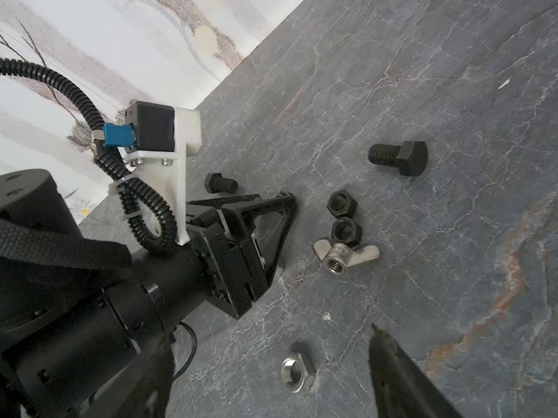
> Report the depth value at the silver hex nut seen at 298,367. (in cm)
Around 22.5 centimetres.
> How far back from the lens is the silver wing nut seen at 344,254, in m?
It's 0.217 metres away.
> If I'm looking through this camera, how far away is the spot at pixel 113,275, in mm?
Roughly 180 millimetres from the viewpoint.
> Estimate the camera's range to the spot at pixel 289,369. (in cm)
About 22.6 centimetres.
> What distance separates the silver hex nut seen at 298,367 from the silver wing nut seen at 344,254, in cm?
~8.6 centimetres
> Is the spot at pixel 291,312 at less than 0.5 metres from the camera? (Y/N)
Y
